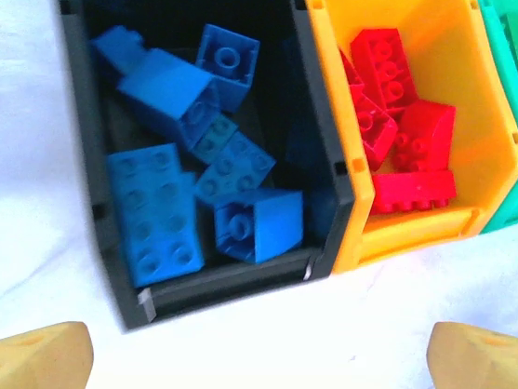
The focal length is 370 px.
Horizontally, the containers located at (411, 233) is offset from the gripper to the right.
